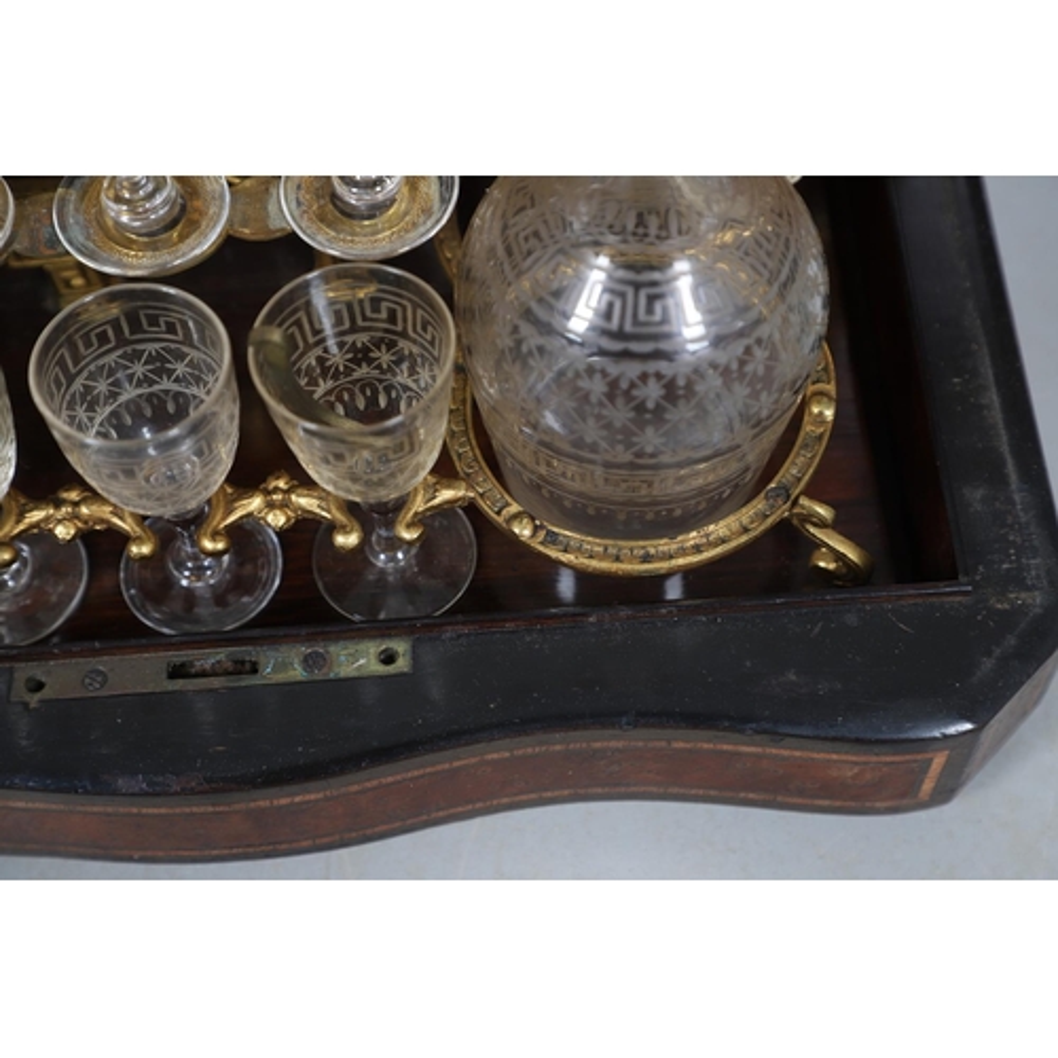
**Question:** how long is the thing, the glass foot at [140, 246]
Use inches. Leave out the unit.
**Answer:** 1.6

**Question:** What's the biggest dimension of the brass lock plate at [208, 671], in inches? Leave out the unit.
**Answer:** 3.4

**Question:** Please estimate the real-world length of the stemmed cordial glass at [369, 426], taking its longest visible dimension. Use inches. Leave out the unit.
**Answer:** 3.2

